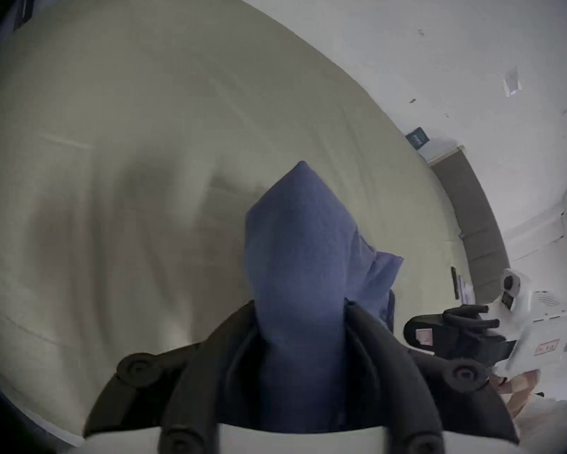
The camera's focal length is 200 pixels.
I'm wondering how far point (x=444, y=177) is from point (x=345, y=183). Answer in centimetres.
136.9 cm.
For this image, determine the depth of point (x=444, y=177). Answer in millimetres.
1107 mm.
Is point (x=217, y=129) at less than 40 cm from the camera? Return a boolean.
True
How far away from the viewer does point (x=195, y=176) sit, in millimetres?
161 mm.
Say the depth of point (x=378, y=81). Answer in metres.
0.802 m.
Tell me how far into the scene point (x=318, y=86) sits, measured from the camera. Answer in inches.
15.5 in.
